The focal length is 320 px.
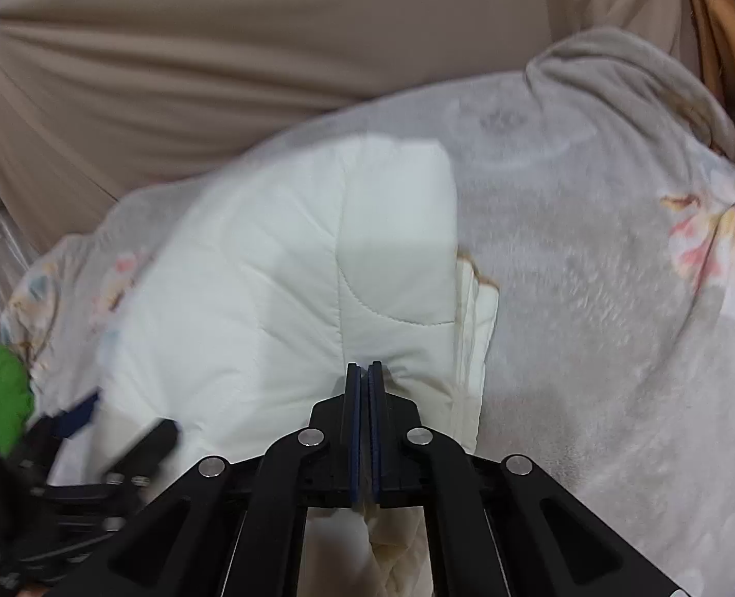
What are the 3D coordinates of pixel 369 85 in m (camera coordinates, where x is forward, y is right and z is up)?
(0.412, 0.003, 0.329)

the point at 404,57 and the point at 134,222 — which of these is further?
the point at 134,222

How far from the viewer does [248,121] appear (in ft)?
1.48

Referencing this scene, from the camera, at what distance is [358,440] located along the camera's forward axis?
3.20 inches

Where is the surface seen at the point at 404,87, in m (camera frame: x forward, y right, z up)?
(0.416, 0.058, 0.328)

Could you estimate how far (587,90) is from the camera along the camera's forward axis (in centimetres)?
25.5

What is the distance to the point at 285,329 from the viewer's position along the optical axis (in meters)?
0.13

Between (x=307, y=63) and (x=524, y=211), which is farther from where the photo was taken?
(x=307, y=63)

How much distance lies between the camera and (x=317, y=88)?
41.3cm

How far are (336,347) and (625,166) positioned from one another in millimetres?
321

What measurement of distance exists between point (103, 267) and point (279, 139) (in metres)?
0.45

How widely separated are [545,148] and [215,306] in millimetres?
329

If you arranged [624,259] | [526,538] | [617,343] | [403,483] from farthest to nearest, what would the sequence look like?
[624,259] → [617,343] → [403,483] → [526,538]

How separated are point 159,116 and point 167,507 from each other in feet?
1.99

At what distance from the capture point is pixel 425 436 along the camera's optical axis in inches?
3.03

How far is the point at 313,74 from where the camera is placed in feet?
1.28

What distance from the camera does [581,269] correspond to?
7.64 inches

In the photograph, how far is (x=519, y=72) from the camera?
14.13 inches

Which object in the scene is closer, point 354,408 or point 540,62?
point 354,408

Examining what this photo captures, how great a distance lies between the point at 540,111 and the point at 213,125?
1.656ft

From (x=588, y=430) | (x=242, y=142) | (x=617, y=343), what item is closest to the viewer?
(x=588, y=430)

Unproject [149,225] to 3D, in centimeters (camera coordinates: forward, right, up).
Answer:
(50.6, -42.9, 14.1)

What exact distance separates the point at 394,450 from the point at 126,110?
25.92 inches
